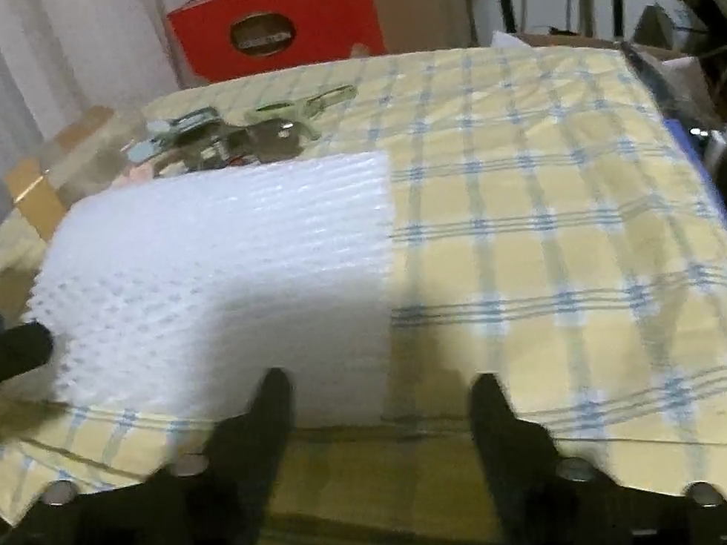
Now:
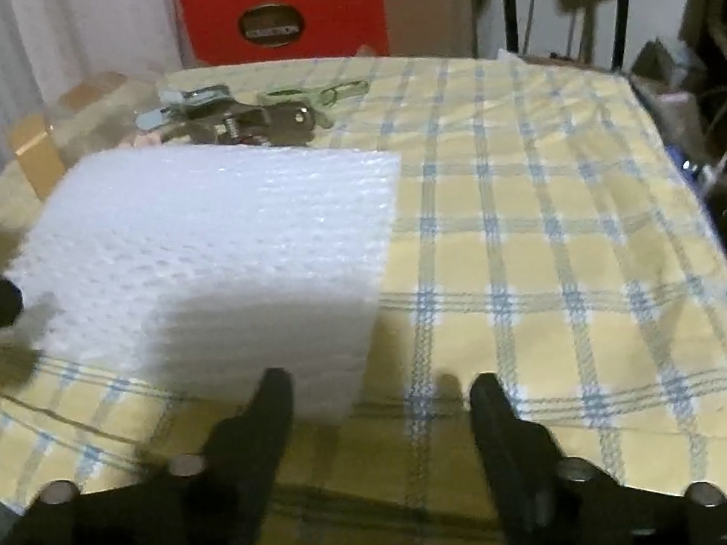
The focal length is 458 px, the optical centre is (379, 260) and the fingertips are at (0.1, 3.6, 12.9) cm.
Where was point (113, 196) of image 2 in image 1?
[112, 237]
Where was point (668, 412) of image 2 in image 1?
[667, 418]
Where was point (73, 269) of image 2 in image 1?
[87, 317]
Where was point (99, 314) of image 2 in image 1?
[121, 356]
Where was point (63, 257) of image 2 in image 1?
[75, 306]
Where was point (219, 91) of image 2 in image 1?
[206, 114]
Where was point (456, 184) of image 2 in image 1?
[443, 186]
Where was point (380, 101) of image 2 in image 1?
[366, 105]
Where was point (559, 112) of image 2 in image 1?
[549, 96]
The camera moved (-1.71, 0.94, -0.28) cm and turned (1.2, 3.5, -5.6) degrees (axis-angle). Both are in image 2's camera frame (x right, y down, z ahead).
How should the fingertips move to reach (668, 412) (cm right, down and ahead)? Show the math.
Match in image 1: (667, 418)
Lens distortion: too large to triangulate
Estimated depth ≈ 12.0 cm
Right of the camera ≈ 9.3 cm
Down from the camera ≈ 4.9 cm
From the fingertips = (right, down, depth) − fingertips = (9.3, 4.9, 12.0) − (0.1, 3.6, 12.9) = (9.2, 1.3, -0.9) cm
Would closing now pinch that exact spot? no
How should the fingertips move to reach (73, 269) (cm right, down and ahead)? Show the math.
Match in image 1: (87, 317)
Lens distortion: too large to triangulate
Estimated depth ≈ 17.3 cm
Right of the camera ≈ -13.8 cm
Down from the camera ≈ 0.4 cm
From the fingertips = (right, down, depth) − fingertips = (-13.8, 0.4, 17.3) − (0.1, 3.6, 12.9) = (-13.9, -3.2, 4.4) cm
Would closing now pinch that exact spot? no
